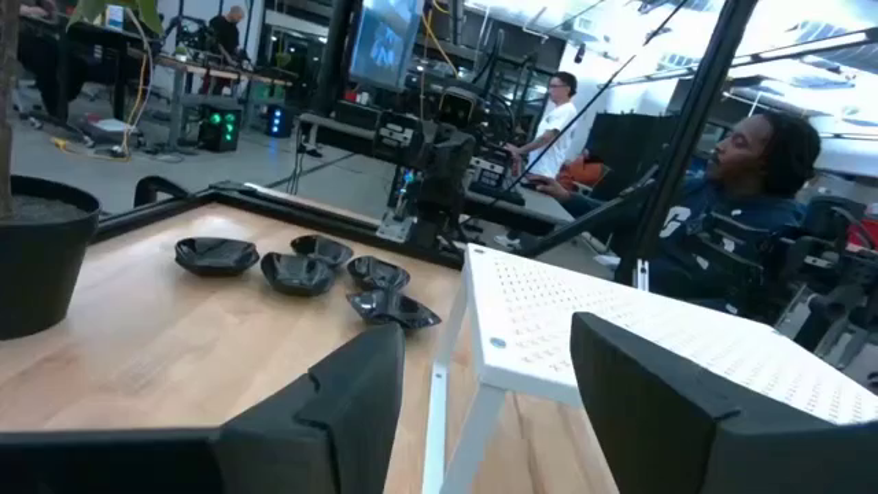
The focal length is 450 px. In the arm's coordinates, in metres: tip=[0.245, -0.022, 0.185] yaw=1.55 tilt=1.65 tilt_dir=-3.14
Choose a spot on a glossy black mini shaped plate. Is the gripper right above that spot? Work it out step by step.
Glossy black mini shaped plate: pixel (299, 276)
Going straight down, the gripper lands: below the picture
Gap right in the picture ≈ -0.136 m
Gap up in the picture ≈ 0.388 m
Picture right, in the arm's axes = (cos(yaw), sin(yaw)) = (cos(1.55), sin(1.55)) = (0.021, 1.000)
Picture up, in the arm's axes = (-sin(yaw), cos(yaw)) = (-1.000, 0.021)
Move = gap right · picture right + gap up · picture up = -0.136 · (0.021, 1.000) + 0.388 · (-1.000, 0.021) = (-0.391, -0.128) m
Goal = tip + move = (0.245, -0.022) + (-0.391, -0.128) = (-0.146, -0.150) m
Length of the move = √((-0.391)² + (-0.128)²) = 0.411 m
Lined up (within 0.02 m)? 0.411 ≥ 0.02, so no
